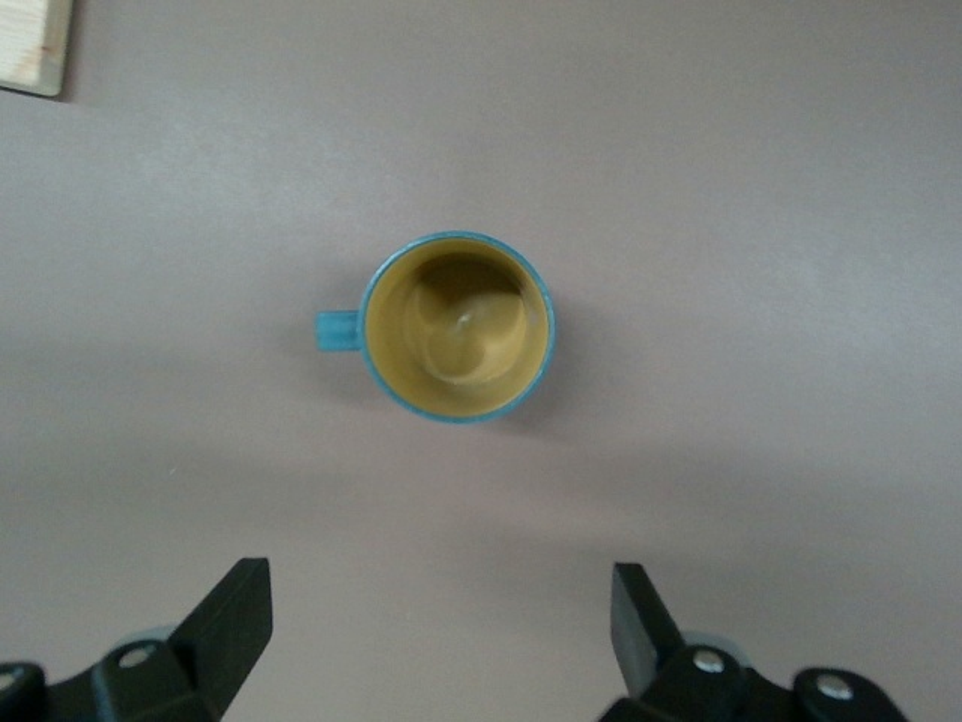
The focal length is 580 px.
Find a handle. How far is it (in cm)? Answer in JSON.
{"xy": [335, 327], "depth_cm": 29.8}
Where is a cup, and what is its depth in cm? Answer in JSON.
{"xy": [453, 324], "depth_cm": 34.1}
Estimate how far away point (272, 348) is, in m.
0.345
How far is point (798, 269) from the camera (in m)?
0.336
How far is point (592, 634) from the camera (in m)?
0.359
